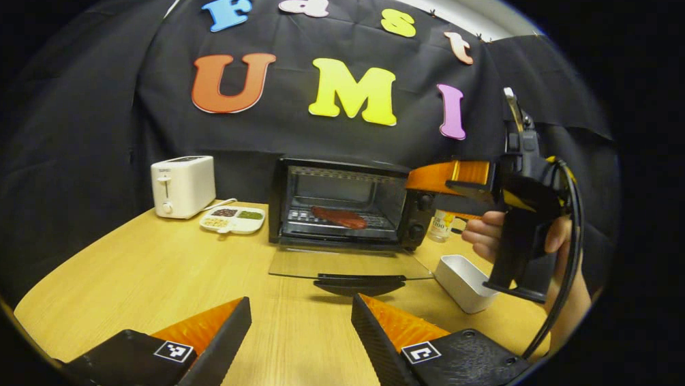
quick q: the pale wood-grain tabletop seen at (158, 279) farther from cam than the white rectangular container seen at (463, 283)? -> No
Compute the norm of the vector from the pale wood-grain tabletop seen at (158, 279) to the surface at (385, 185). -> 20.7 inches
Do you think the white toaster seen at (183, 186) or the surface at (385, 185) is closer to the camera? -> The white toaster seen at (183, 186)
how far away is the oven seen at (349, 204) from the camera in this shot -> 23.6 inches
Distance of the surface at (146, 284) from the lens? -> 7.4 inches
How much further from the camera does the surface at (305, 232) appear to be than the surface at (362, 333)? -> 12.3 inches
